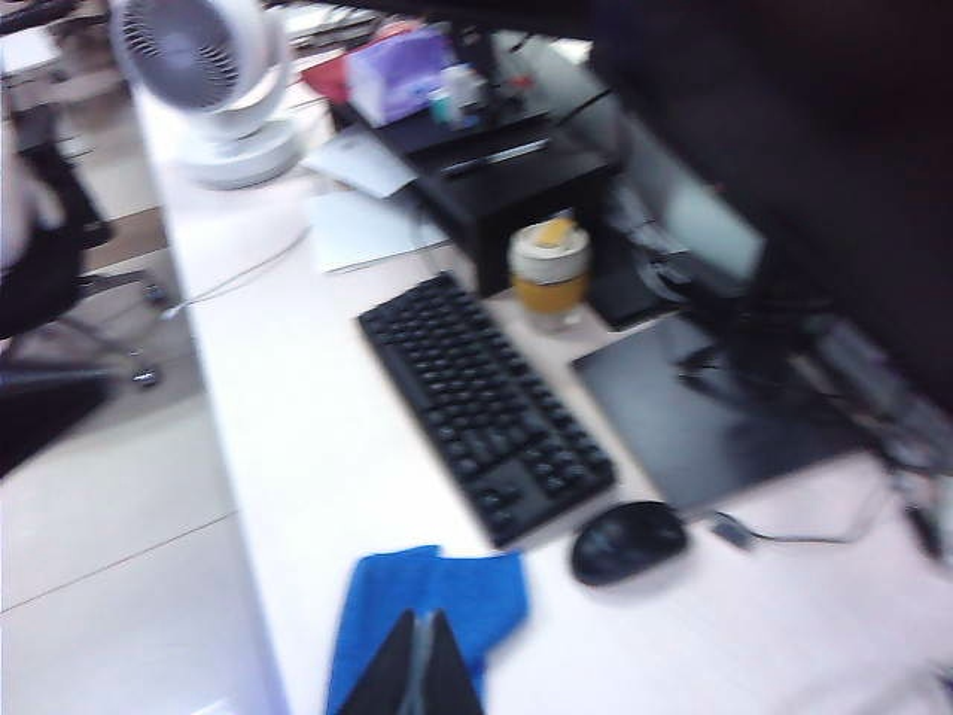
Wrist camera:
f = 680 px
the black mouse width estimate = 56 mm
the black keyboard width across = 128 mm
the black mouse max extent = 104 mm
